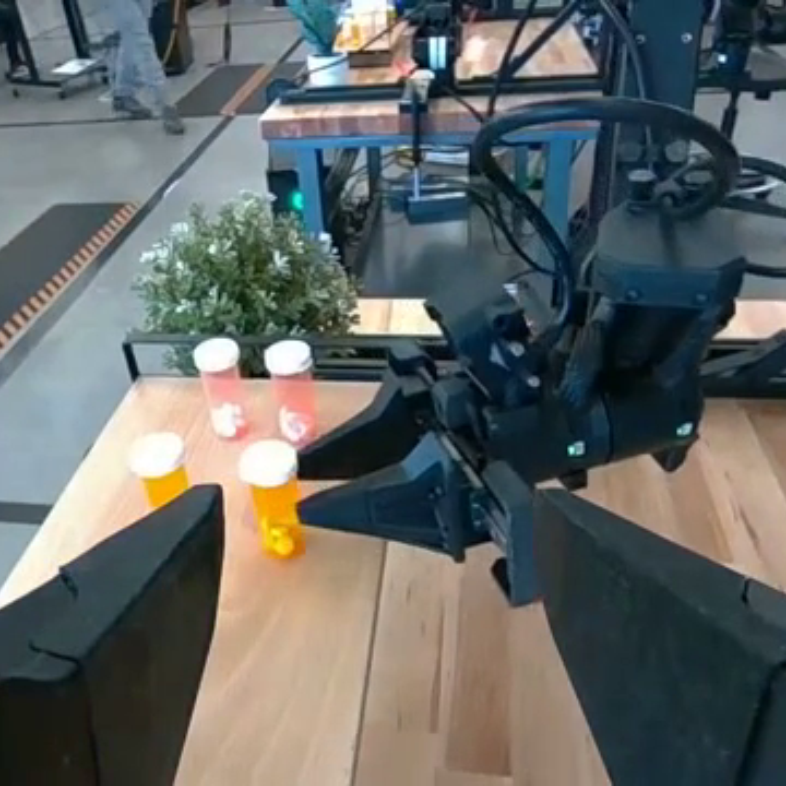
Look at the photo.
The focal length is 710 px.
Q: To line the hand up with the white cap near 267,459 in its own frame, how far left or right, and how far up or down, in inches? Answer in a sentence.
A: In the tool frame, pointing the fingers straight at the white cap near 267,459 calls for a shift of 1.6 in left and 3.4 in down.
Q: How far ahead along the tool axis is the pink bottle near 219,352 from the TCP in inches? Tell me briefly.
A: Around 12.2 in forward.
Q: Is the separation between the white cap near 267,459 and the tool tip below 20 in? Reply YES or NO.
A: YES
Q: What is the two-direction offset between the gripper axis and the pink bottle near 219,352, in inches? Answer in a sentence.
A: It's 3.0 in left and 2.5 in down in the gripper's frame.
